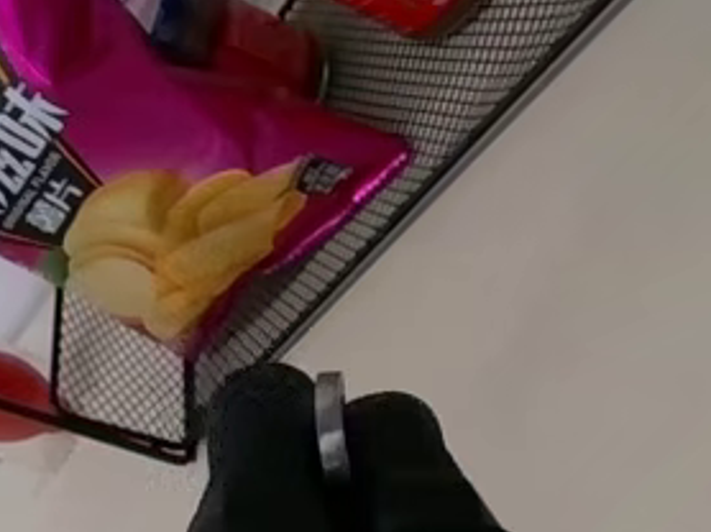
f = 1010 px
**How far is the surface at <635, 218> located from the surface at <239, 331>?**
0.186 meters

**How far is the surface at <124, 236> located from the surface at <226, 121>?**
0.052 meters

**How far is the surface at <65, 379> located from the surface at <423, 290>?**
0.154 meters

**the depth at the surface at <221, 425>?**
0.087 meters

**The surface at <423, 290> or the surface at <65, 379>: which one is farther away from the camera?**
The surface at <65, 379>

